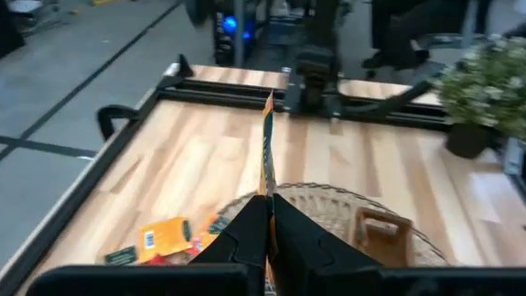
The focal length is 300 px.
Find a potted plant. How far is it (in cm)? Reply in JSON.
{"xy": [481, 87], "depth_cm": 46.0}
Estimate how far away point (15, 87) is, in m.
2.387
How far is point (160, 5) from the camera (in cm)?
389.7
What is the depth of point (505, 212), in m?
0.476
